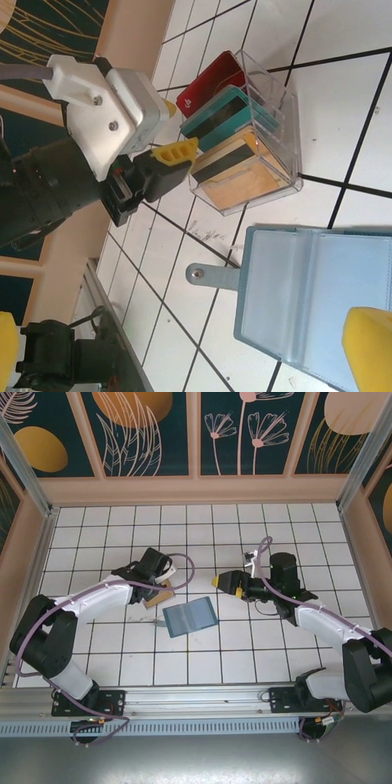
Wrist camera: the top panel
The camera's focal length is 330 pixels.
Q1. Please report the distance between the lens and the empty-looking card holder @ [332, 285].
A1. 222 mm

Q2. Find the left/right offset of the empty-looking card holder @ [332, 285] relative to the tips of the gripper.
A2. right: 105 mm

